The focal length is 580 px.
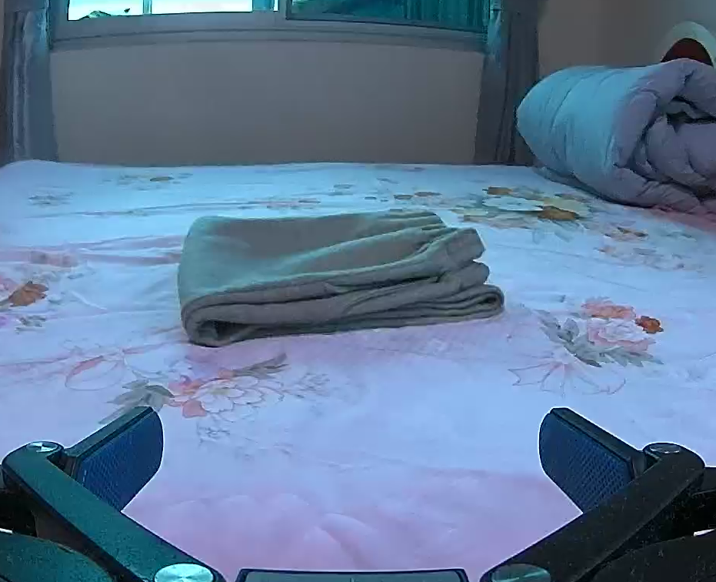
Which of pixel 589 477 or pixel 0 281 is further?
pixel 0 281

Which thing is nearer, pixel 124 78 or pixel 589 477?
pixel 589 477

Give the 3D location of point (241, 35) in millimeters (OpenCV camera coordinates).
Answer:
(-388, -849, 1769)

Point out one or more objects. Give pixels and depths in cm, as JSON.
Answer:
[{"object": "rolled grey-blue duvet", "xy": [647, 135], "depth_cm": 107.2}, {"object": "grey-brown pants", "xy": [333, 272], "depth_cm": 50.5}]

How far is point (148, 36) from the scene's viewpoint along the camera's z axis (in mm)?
1707

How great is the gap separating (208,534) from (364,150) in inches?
71.95

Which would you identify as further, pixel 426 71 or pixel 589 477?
pixel 426 71

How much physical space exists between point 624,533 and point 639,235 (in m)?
0.927

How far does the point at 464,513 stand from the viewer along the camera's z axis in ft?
0.913

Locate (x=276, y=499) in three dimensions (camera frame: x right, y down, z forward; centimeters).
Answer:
(-4.1, 10.6, 27.8)

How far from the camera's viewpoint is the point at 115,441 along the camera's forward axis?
0.113m

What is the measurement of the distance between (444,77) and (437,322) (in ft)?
5.488

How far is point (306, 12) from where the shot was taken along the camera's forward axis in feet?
6.260

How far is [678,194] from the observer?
113.5 centimetres

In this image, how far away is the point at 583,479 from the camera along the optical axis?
0.116 m

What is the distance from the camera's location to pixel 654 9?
1.636 metres

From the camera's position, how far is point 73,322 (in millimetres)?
480

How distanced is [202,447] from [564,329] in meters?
0.345
